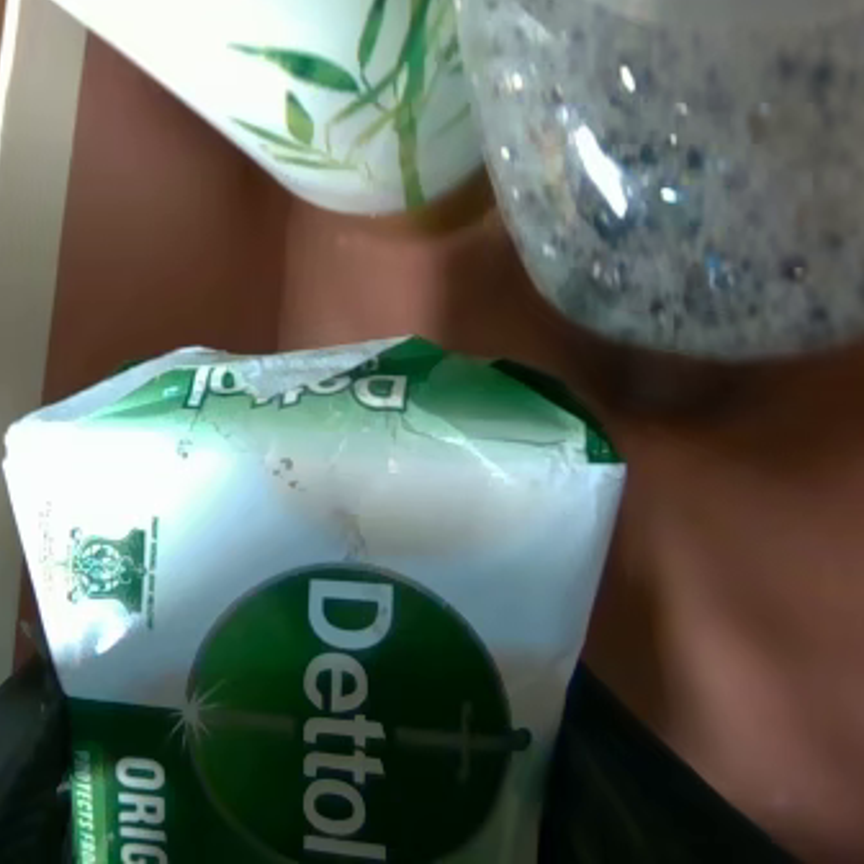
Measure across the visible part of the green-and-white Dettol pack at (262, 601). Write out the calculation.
Real span ≈ 4.8 cm
Edges: (39, 601), (590, 601)
Span in the image = 590 - 39 = 551 px
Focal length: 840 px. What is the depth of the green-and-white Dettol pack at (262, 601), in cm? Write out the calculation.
Depth = focal length × real span / span in the image = 840 × 4.8 / 551 = 7.3 cm
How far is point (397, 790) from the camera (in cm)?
7.1
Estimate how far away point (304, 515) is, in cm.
6.9
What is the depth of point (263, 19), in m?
0.078
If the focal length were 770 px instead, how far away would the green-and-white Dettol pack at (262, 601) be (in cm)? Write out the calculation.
Depth = focal length × real span / span in the image = 770 × 4.8 / 551 = 6.7 cm
